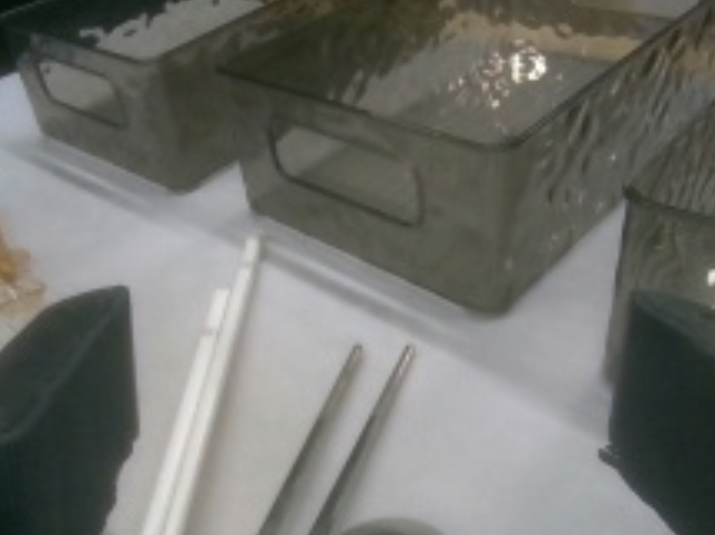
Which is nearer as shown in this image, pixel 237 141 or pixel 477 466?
pixel 477 466

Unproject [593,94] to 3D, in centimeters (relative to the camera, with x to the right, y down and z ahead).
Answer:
(8.7, -6.4, 27.6)

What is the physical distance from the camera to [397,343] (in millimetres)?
283

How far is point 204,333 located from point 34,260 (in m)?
0.116

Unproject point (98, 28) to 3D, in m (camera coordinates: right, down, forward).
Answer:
(-0.174, -0.161, 0.476)

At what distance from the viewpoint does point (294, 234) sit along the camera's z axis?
0.350 metres

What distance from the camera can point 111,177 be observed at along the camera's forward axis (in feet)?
1.348

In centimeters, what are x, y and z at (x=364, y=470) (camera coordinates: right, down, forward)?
(0.2, 6.7, 23.6)

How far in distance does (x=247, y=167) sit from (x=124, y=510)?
0.580 ft

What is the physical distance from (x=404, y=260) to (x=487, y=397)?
7.3 cm

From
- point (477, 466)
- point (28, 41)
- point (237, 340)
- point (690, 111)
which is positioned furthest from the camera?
point (28, 41)

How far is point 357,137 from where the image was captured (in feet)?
0.921

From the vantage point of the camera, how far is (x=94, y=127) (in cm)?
41.1

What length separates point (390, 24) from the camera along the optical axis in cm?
40.6

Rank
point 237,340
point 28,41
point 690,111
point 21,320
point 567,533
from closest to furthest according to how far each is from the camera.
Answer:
point 567,533 < point 237,340 < point 21,320 < point 690,111 < point 28,41

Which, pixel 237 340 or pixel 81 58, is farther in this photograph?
pixel 81 58

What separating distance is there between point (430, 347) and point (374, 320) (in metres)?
0.028

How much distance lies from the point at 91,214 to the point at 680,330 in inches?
13.76

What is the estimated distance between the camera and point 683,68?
13.40 inches

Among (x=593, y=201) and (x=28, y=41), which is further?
(x=28, y=41)

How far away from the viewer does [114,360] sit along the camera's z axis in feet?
0.283

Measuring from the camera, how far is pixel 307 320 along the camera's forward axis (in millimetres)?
299

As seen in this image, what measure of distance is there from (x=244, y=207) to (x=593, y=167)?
0.170 m
